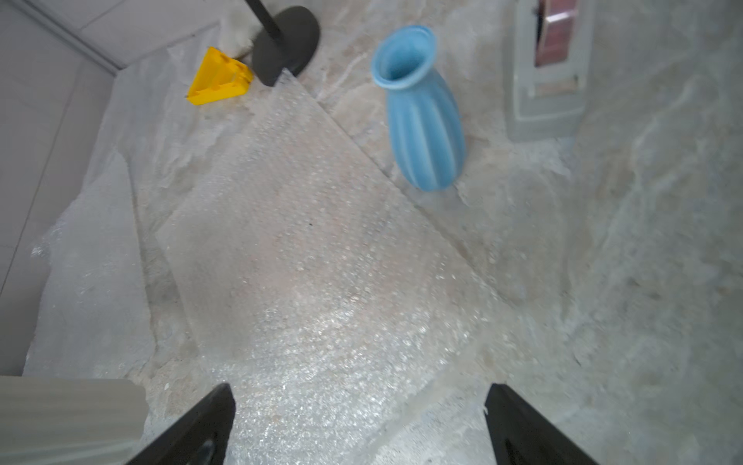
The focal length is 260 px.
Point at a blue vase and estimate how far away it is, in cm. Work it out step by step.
Pixel: (422, 120)
Edge pixels: (387, 118), (454, 99)
Size in the image = sqrt((454 - 387)**2 + (118 - 99)**2) = 70 px
Physical size ~ 5.4 cm
Distance from the camera = focal length * physical size / size in the image = 260 * 5.4 / 70 = 20.1 cm
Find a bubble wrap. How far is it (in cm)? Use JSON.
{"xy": [314, 262], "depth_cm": 29.9}
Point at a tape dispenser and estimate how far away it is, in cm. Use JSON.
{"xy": [546, 73], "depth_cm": 21.4}
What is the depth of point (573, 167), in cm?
22.1
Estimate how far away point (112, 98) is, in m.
0.641
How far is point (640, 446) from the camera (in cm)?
17.2
